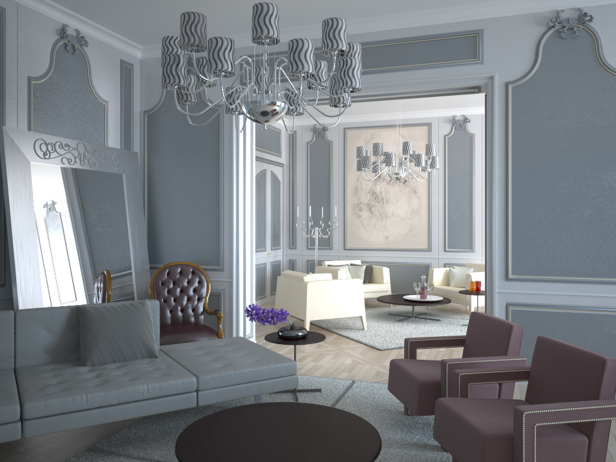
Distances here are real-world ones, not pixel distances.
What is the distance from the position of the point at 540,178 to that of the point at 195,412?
2815 mm

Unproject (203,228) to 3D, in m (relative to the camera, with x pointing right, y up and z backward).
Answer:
(-0.92, -0.06, -4.68)

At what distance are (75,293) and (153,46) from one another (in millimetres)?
2283

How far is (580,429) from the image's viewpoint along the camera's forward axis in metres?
2.16

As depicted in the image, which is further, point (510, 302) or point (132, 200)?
point (132, 200)

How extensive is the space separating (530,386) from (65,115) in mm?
3622

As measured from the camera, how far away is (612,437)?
9.47 ft

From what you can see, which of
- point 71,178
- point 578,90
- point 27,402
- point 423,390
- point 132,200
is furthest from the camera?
point 132,200

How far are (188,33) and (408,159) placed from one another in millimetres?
5803

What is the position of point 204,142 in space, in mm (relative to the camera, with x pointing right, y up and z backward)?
(-910, 691, -4678)

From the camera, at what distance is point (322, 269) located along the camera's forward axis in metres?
7.26

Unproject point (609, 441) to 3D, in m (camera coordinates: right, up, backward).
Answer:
(1.60, -1.17, -2.83)

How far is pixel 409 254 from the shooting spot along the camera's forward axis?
25.3 ft

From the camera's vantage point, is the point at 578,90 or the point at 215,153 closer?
the point at 578,90

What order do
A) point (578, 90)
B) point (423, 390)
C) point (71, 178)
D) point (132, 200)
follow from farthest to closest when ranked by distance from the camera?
point (132, 200), point (71, 178), point (578, 90), point (423, 390)

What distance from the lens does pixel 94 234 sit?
417cm

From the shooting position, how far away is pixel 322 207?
790cm

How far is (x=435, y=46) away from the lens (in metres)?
4.03

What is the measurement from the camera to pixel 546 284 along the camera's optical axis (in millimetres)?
3783

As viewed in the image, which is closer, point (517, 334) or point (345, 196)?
point (517, 334)

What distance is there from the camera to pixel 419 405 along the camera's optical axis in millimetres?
2712

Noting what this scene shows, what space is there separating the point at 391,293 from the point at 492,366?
5094mm

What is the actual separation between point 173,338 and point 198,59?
6.99 feet
